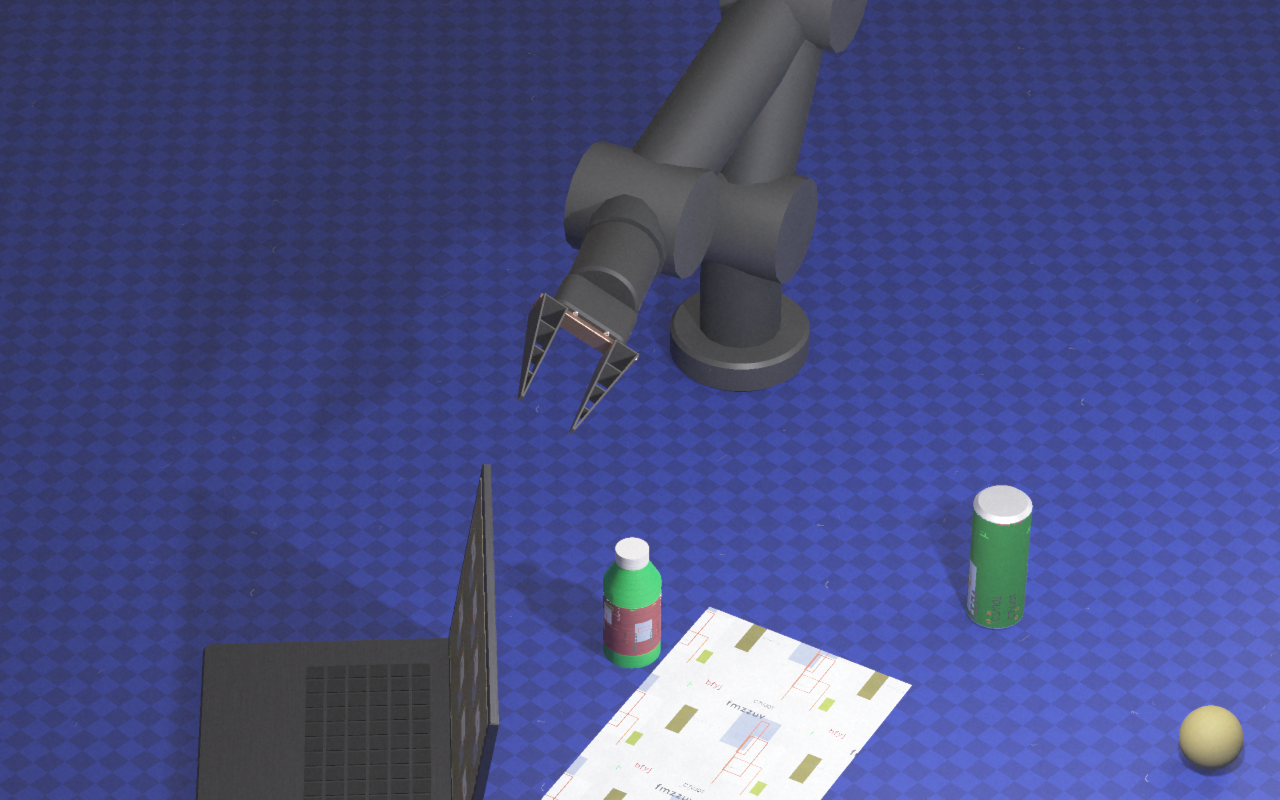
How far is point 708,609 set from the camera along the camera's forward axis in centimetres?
401.5

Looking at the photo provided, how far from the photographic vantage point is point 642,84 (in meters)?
4.683

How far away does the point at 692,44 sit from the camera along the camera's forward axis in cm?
474.3

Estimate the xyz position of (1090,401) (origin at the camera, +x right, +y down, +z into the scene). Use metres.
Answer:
(0.440, 0.001, 4.259)

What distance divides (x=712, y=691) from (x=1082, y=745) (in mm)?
335

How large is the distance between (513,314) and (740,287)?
0.267 m

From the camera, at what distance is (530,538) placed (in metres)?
4.093

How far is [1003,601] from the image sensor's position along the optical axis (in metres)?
3.970

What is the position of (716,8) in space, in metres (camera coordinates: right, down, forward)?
(0.084, -0.431, 4.799)

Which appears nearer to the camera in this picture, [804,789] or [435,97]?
[804,789]

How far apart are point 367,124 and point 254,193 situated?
6.60 inches

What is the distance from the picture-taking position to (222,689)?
3909mm

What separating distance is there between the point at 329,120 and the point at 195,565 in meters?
0.729

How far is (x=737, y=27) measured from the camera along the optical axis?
412.5 centimetres

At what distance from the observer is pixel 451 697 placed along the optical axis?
388.1 cm

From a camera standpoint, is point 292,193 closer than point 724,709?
No

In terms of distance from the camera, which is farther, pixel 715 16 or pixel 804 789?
pixel 715 16
